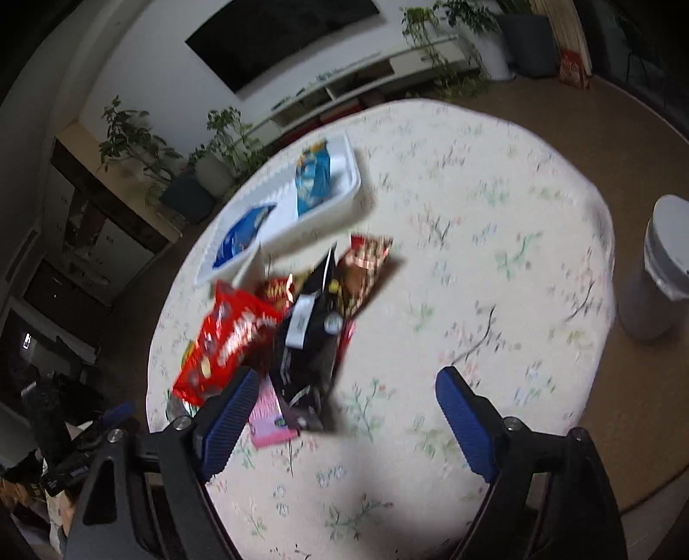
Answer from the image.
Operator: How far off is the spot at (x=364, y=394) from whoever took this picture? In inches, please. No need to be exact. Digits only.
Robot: 6
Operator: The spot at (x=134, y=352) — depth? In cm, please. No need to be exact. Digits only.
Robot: 183
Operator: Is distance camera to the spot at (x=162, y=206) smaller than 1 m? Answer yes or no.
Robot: no
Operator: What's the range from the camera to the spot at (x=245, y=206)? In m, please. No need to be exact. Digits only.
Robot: 0.41
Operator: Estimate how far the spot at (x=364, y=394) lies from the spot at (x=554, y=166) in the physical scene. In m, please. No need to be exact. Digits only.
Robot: 0.26
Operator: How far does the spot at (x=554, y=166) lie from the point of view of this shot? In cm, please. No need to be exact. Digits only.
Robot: 16
